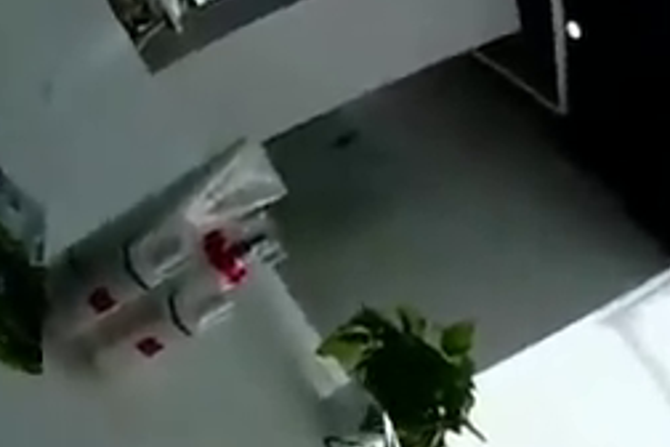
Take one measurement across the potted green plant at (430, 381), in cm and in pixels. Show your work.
Real span ~ 34.3 cm
Endpoints: (373, 309), (470, 432)
Span in the image = sqrt((470 - 373)**2 + (432 - 309)**2) = 157 px
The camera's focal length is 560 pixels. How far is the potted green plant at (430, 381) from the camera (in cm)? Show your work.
Depth = focal length * real span / span in the image = 560 * 34.3 / 157 = 122.3 cm
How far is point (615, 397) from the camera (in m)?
2.445
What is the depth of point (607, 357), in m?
2.560
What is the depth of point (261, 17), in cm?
245.8
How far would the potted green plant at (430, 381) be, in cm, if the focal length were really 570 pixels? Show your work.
Depth = focal length * real span / span in the image = 570 * 34.3 / 157 = 124.5 cm
